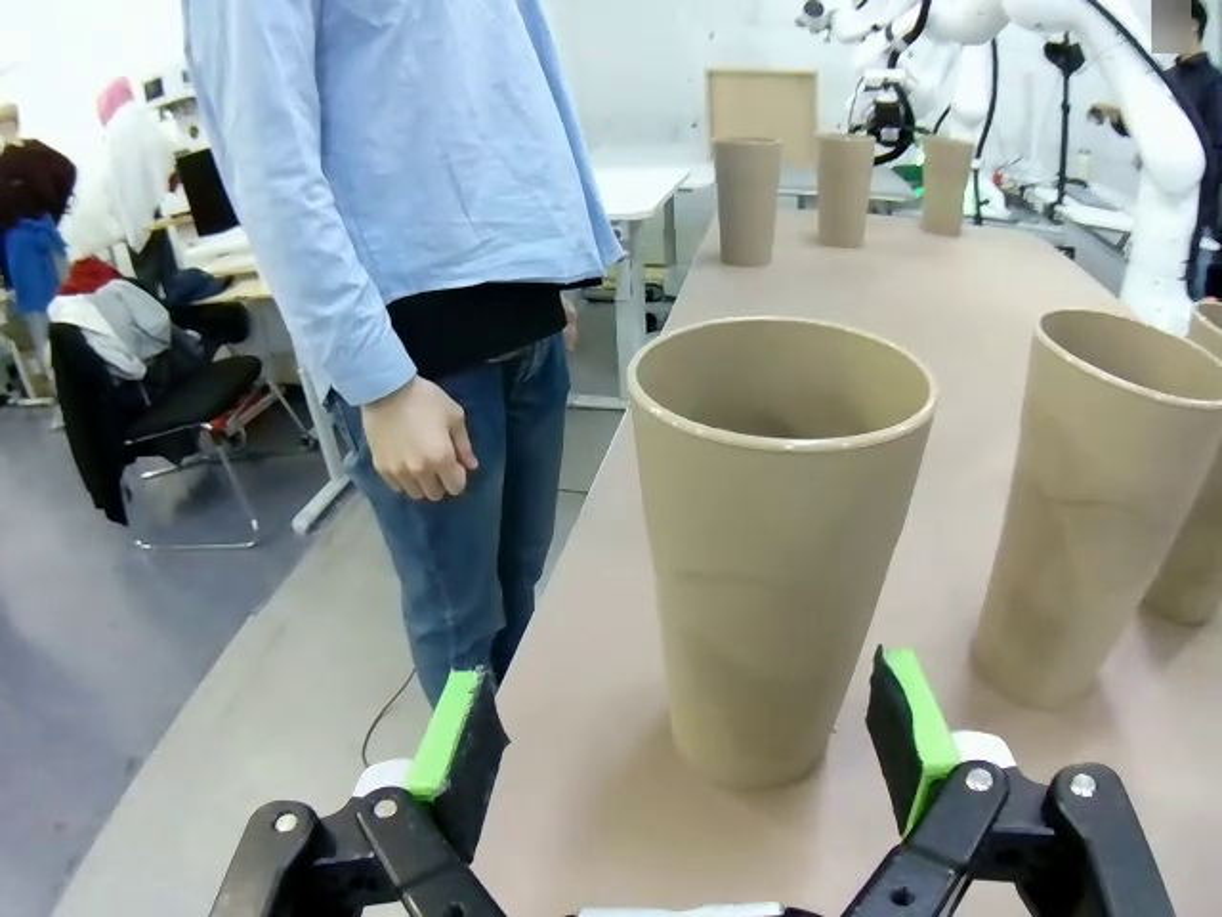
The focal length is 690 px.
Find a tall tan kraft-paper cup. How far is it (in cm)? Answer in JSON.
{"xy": [799, 530], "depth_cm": 16.7}
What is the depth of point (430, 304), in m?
0.622
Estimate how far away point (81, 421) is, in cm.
160.0
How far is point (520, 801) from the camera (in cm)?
24.1
